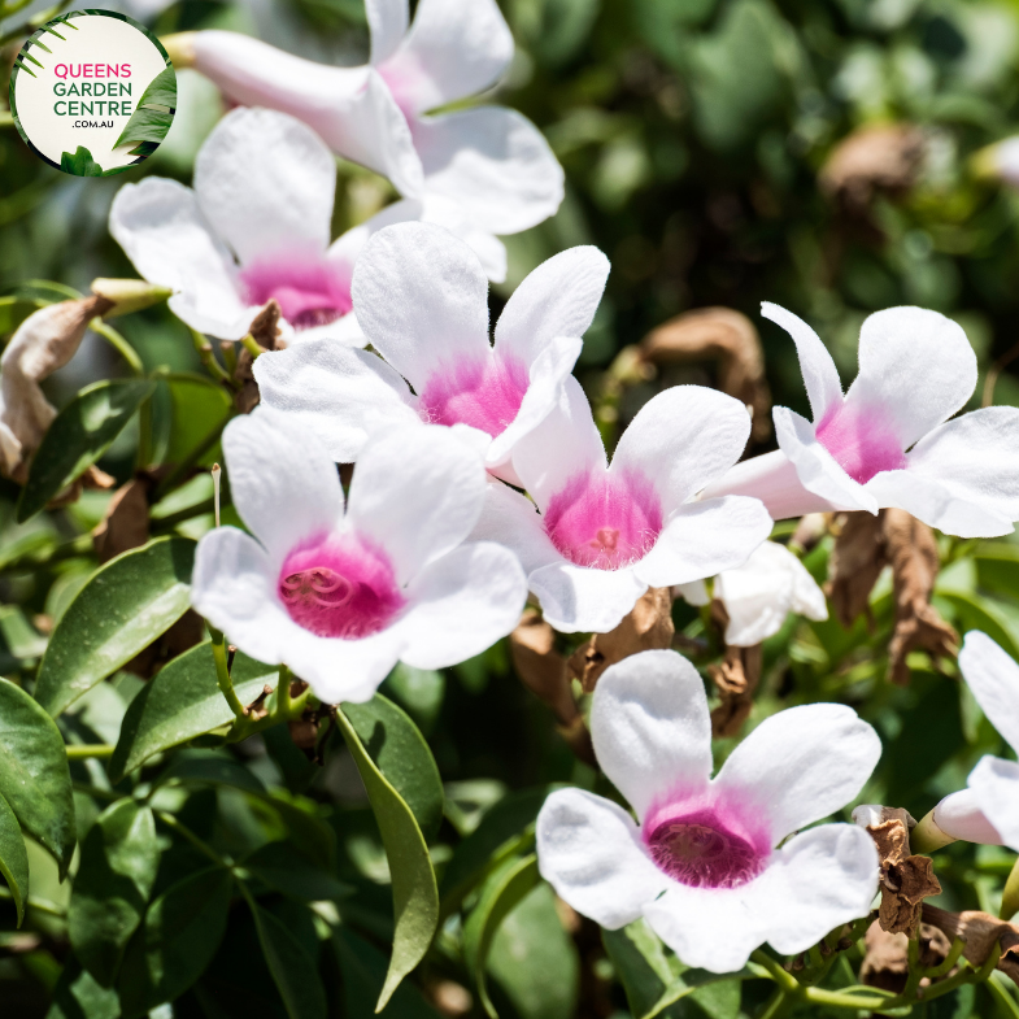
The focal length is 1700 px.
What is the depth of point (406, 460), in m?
0.223
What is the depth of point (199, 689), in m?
0.252
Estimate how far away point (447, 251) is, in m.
0.245
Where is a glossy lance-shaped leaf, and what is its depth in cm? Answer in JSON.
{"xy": [401, 867], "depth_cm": 24.2}
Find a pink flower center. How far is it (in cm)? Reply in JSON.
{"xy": [339, 588], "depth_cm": 23.4}
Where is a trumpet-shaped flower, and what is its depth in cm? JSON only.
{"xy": [258, 230], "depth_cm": 28.2}
